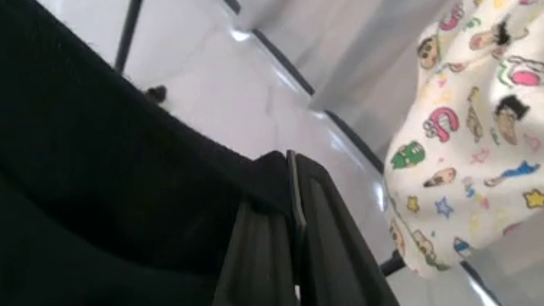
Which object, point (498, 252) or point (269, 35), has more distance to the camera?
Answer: point (269, 35)
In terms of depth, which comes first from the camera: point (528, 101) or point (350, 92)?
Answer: point (528, 101)
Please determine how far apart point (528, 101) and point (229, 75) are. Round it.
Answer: 112 cm
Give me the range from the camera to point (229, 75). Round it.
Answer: 153 cm
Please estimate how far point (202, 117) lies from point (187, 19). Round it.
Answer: 41 cm
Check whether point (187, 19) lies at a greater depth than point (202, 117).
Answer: yes
